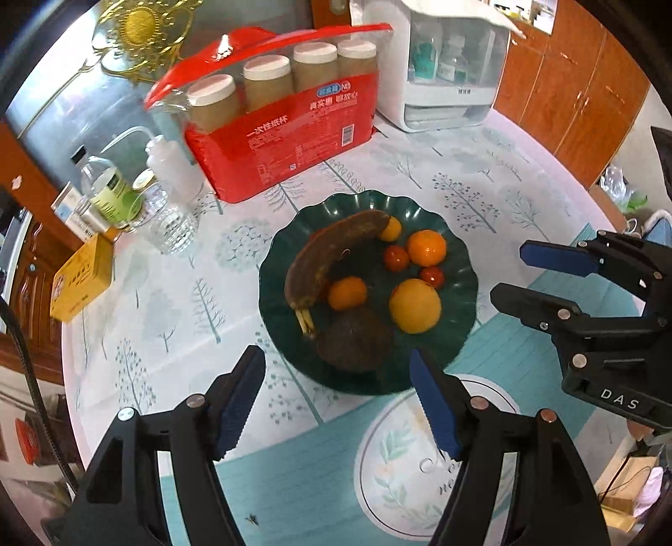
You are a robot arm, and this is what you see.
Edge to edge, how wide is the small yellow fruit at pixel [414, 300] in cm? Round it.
~5 centimetres.

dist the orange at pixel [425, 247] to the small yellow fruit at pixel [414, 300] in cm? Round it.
~7 centimetres.

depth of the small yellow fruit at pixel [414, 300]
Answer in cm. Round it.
~23 centimetres.

